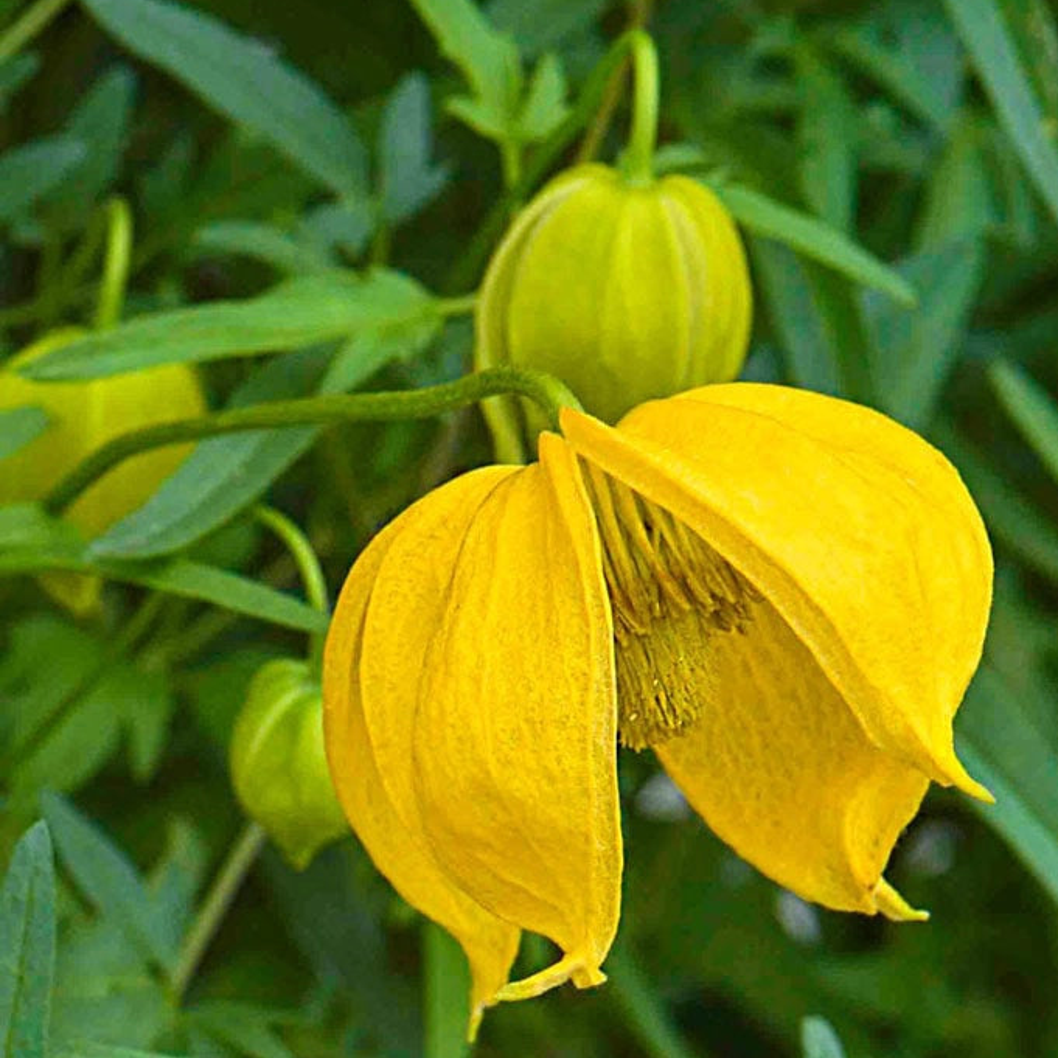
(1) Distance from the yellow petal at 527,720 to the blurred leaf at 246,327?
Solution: 2.4 inches
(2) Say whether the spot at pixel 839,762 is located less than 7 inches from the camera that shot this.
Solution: no
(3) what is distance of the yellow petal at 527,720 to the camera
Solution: 8.3 inches
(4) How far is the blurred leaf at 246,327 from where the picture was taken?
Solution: 10.3 inches
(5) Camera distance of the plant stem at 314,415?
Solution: 9.3 inches
